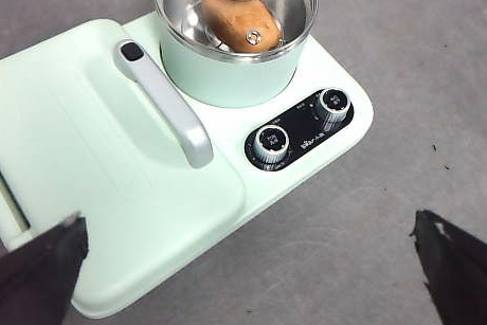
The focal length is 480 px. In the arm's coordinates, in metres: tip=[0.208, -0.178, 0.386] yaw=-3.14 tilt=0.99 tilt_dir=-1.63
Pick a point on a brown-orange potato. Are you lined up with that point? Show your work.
Brown-orange potato: at (242, 20)
Spot straight below the gripper: below the picture
Gap right in the picture ≈ 0.007 m
Gap up in the picture ≈ 0.288 m
Picture right, in the arm's axes = (cos(yaw), sin(yaw)) = (cos(-3.14), sin(-3.14)) = (-1.000, -0.002)
Picture up, in the arm's axes = (-sin(yaw), cos(yaw)) = (0.002, -1.000)
Move = gap right × picture right + gap up × picture up = 0.007 × (-1.000, -0.002) + 0.288 × (0.002, -1.000) = (-0.006, -0.288) m
Goal = tip + move = (0.208, -0.178) + (-0.006, -0.288) = (0.202, -0.466) m
Length of the move = √((-0.006)² + (-0.288)²) = 0.288 m
Lined up (within 0.02 m)? 0.288 ≥ 0.02, so no
